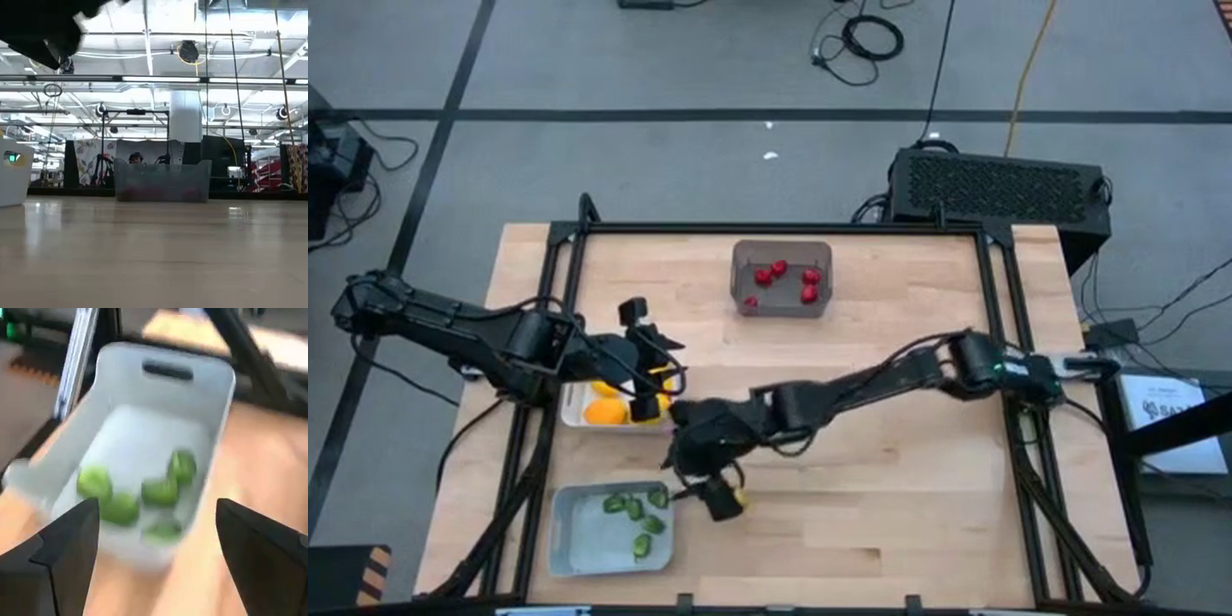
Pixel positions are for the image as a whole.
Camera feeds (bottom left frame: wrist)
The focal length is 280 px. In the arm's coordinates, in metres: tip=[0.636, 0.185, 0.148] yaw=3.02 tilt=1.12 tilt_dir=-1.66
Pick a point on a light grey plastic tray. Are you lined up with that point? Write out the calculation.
Light grey plastic tray: at (123, 389)
Spot straight below the gripper: (156, 610)
Error right in the image ≈ -0.026 m
Error up in the image ≈ 0.210 m
Image right, in the arm's axes = (cos(yaw), sin(yaw)) = (cos(3.02), sin(3.02)) = (-0.993, 0.121)
Image up, in the arm's axes = (-sin(yaw), cos(yaw)) = (-0.121, -0.993)
Move = error right × image right + error up × image up = -0.026 × (-0.993, 0.121) + 0.210 × (-0.121, -0.993) = (0.000, -0.212) m
Target = tip + move = (0.636, 0.185) + (0.000, -0.212) = (0.636, -0.027) m
Distance to move = √(0.000² + (-0.212)²) = 0.212 m
Lined up (within 0.02 m)? 0.212 ≥ 0.02, so no
